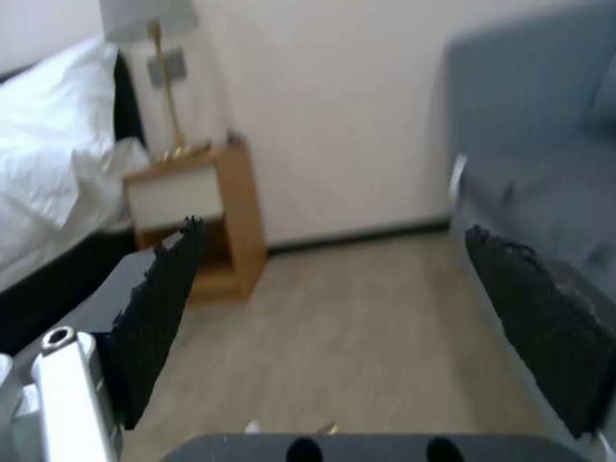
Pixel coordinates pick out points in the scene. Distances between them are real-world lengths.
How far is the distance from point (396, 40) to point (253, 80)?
59.2 cm

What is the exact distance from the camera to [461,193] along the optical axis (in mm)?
914

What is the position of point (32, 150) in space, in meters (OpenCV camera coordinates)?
(-0.774, -0.173, 0.871)

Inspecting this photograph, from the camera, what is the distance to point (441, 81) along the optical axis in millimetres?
1197

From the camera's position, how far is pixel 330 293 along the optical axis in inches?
45.20

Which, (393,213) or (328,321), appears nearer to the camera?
(328,321)

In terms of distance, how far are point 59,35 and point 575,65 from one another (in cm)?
201.2

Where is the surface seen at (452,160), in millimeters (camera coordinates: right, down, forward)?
(535, -202, 1152)

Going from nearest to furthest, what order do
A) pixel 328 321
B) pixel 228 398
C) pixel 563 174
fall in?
1. pixel 563 174
2. pixel 228 398
3. pixel 328 321

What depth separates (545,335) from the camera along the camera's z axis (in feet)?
0.27

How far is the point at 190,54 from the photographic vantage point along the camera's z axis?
1.35 meters

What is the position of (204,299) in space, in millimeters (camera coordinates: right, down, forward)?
(-419, 204, 1258)

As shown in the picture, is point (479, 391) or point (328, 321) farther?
point (328, 321)

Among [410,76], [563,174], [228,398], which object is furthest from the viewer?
[410,76]

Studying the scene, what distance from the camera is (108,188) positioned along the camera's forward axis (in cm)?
117.8

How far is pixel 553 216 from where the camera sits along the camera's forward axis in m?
0.52

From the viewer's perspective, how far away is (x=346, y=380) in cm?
80.6

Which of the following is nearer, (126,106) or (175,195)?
(175,195)

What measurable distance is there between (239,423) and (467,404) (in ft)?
1.74

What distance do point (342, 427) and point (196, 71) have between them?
122.1 cm

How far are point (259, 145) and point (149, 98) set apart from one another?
1.756 feet

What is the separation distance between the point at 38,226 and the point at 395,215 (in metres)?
1.24

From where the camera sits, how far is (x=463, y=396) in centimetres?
69.7
